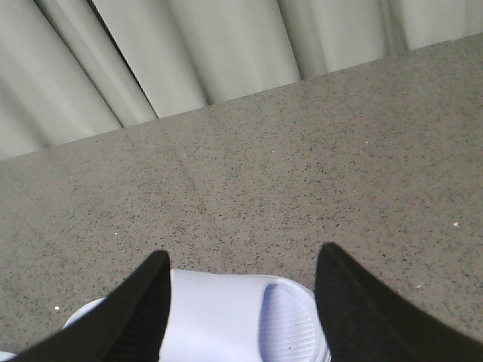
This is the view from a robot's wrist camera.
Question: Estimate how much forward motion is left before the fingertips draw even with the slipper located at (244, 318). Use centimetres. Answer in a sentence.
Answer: Along where the gripper points, the separation between its tips and the slipper located at (244, 318) is 11.7cm.

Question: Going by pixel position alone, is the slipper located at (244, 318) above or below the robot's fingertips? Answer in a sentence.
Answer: The slipper located at (244, 318) appears below the robot's fingertips in the frame.

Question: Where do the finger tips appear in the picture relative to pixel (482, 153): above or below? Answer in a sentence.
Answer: The finger tips appear below pixel (482, 153) in the picture.

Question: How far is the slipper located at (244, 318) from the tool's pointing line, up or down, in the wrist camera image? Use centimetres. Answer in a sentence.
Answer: Seen from the wrist camera, the slipper located at (244, 318) sits off the gripper axis vertically, at 12.3cm down.

